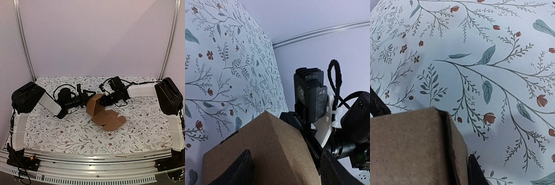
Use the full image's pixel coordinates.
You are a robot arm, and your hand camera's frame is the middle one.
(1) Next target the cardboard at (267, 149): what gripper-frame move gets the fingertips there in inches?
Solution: Left by 0.6 inches, then up by 0.2 inches, then forward by 0.1 inches.
